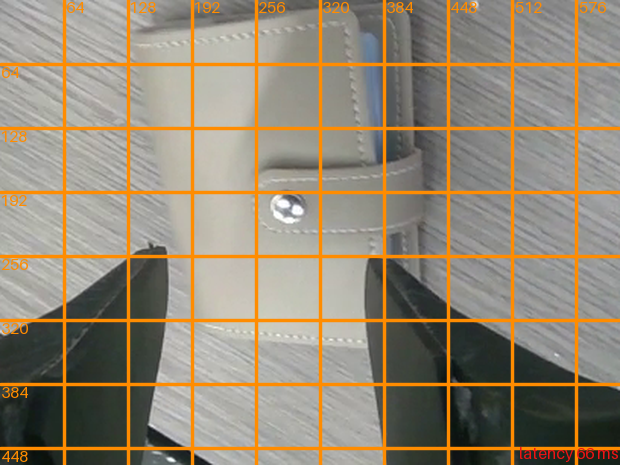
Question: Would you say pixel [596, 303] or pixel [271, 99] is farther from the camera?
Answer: pixel [596, 303]

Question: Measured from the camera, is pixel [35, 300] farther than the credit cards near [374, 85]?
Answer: yes

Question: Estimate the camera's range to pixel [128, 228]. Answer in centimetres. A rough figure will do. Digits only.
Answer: 24

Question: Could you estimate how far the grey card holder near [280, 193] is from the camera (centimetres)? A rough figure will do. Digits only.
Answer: 19

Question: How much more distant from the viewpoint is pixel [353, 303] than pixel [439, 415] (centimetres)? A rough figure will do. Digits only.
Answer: 11

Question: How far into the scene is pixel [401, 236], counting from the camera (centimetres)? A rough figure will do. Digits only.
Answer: 20

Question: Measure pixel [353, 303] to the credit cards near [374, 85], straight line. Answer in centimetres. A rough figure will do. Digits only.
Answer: 7

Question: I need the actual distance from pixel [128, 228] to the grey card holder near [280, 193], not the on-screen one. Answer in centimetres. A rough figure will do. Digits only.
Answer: 8

